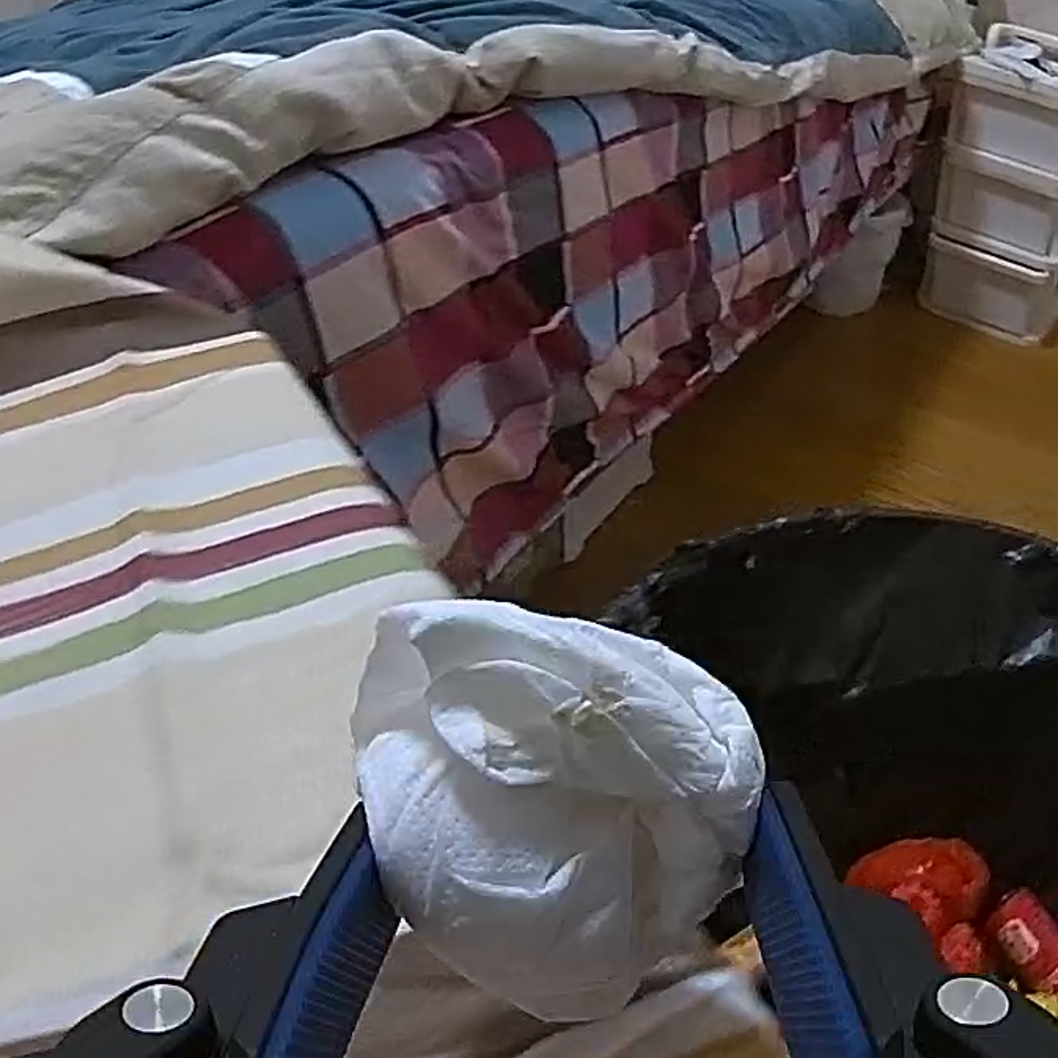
Tell me the width of the white tissue wad seen at 552,800 in the real world. I need it in cm. Roughly is fine.
Answer: 5cm
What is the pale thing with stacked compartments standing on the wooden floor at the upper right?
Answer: A plastic drawer unit
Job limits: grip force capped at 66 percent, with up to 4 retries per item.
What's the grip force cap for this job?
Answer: 66 percent
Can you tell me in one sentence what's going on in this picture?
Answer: A gripper with blue-lined jaws holds a crumpled white wad beside a bed with a plaid cover hanging down its side, near a black bag with some red items in it.
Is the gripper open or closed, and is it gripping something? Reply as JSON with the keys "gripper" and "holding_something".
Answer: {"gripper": "closed", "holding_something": true}
Camera distance of the white tissue wad seen at 552,800 (cm)? Roughly is fine.
Answer: 11cm
